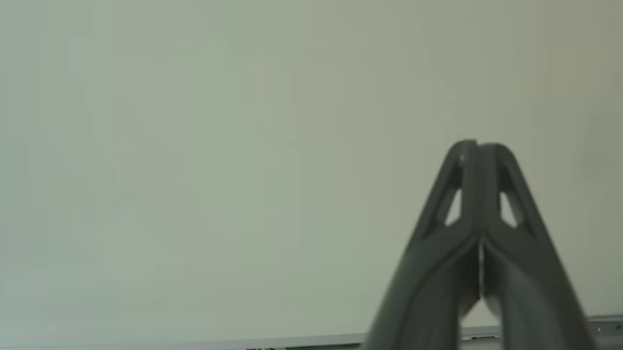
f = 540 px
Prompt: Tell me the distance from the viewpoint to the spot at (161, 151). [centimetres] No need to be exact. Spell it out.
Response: Seventy-six centimetres

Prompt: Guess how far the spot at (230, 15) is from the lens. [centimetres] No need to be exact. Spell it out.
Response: Sixty-four centimetres

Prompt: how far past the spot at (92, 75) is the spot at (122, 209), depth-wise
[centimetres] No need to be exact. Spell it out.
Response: Twelve centimetres

